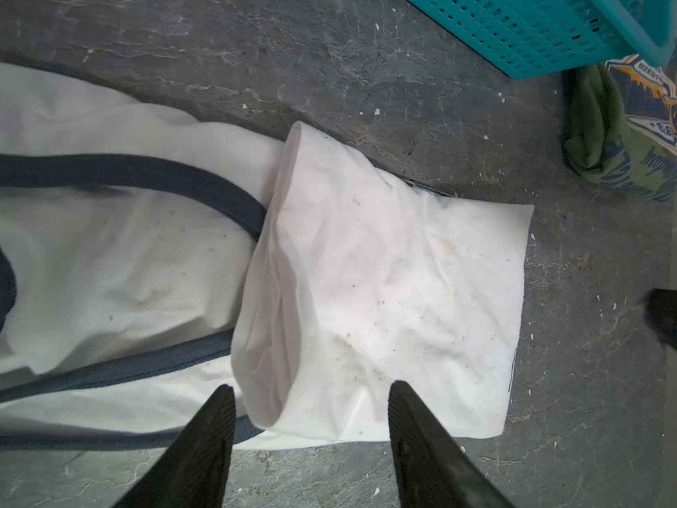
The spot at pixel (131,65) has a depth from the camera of 15.5 cm.
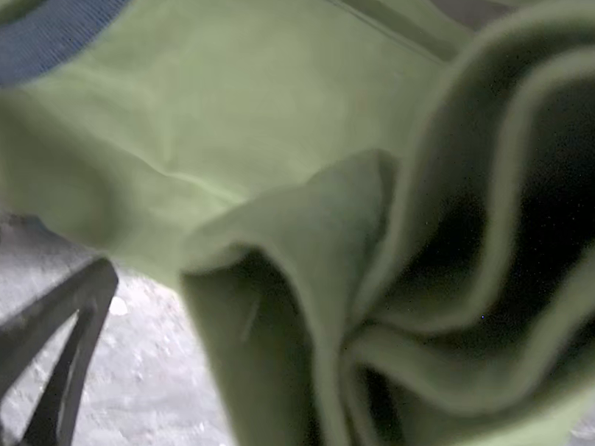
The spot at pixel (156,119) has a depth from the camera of 19.9 cm.
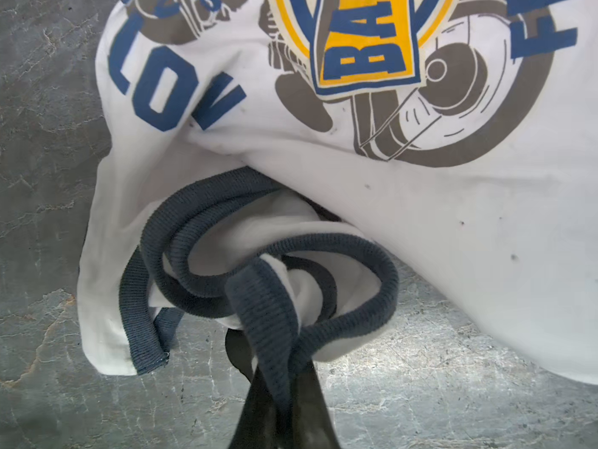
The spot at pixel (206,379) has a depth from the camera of 18.8 cm.
